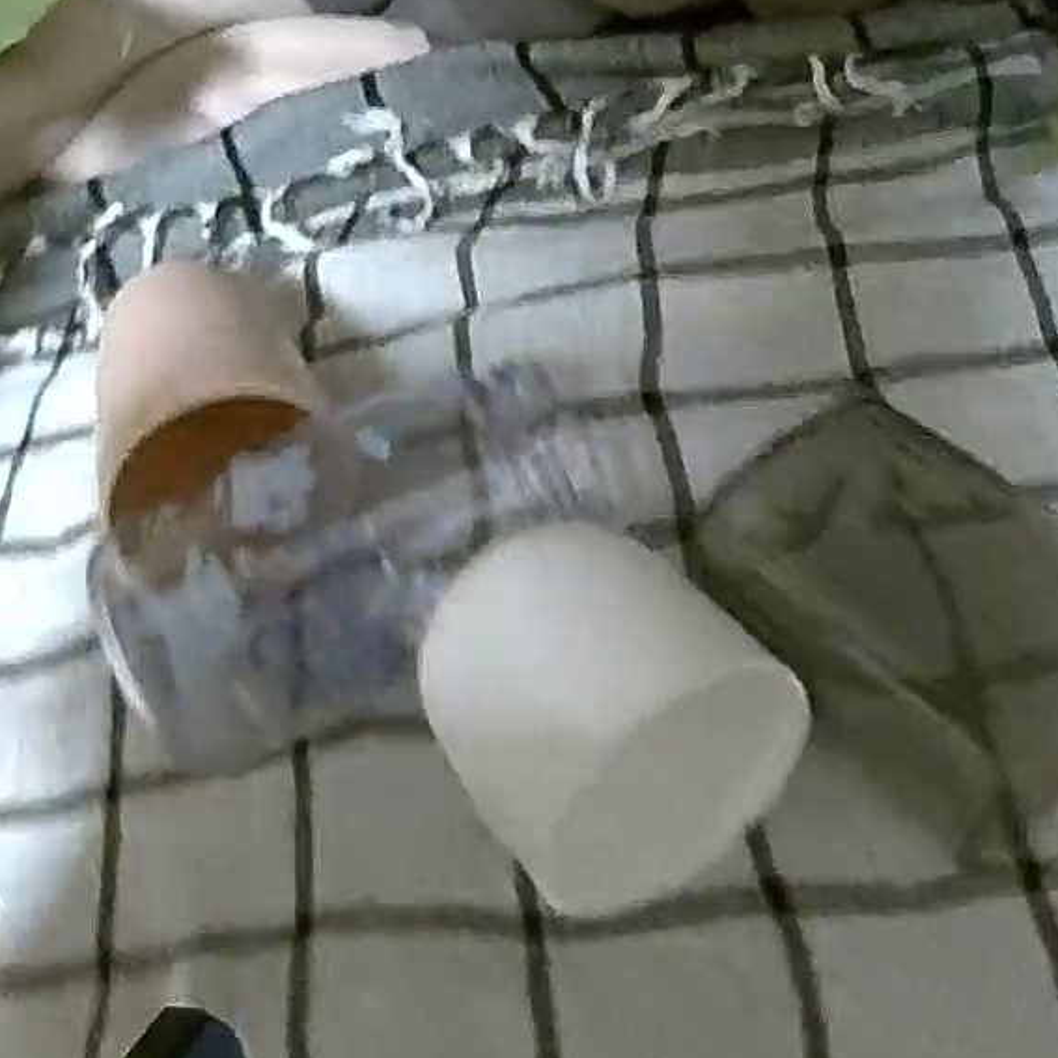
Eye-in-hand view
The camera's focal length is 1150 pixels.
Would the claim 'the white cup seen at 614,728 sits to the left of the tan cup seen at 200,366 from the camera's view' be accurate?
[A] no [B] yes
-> [A] no
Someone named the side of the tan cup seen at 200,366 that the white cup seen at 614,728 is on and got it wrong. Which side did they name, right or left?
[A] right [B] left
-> [B] left
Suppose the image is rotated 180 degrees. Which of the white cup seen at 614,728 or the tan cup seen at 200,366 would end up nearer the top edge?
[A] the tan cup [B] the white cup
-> [B] the white cup
